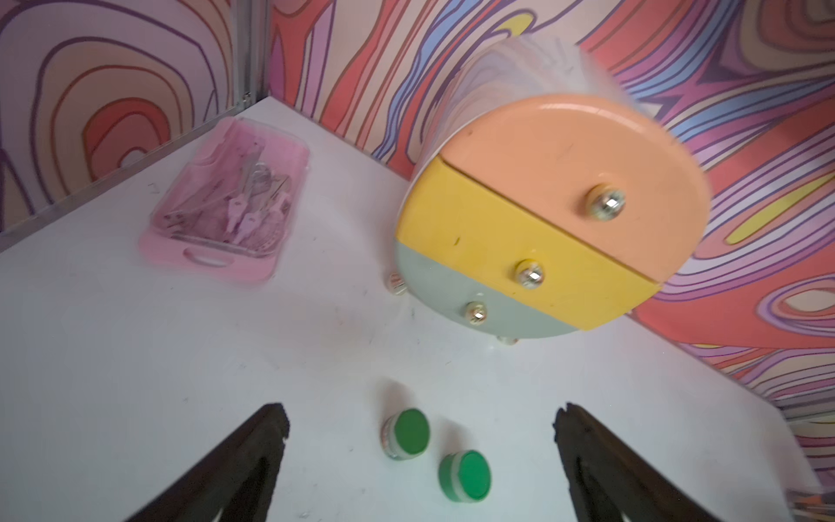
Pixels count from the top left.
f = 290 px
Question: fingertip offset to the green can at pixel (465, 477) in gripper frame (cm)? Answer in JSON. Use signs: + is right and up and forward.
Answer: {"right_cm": 3.7, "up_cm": -16.7, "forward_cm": 7.2}

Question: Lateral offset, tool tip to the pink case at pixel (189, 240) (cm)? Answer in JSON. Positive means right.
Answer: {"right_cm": -20.5}

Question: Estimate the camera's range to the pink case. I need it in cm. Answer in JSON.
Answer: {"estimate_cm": 26.0}

